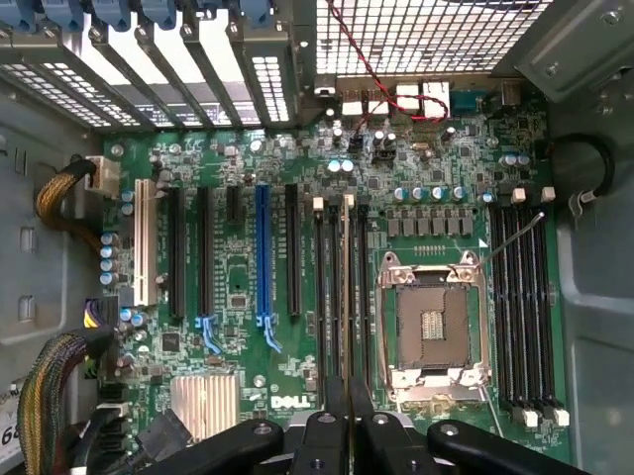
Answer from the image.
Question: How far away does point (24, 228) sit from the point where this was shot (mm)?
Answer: 213

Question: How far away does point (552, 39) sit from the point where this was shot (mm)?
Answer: 200

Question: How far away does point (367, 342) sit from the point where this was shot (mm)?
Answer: 269

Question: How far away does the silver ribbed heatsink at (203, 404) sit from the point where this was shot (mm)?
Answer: 262

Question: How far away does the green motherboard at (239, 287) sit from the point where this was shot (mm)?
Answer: 274

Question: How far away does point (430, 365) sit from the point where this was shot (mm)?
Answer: 269

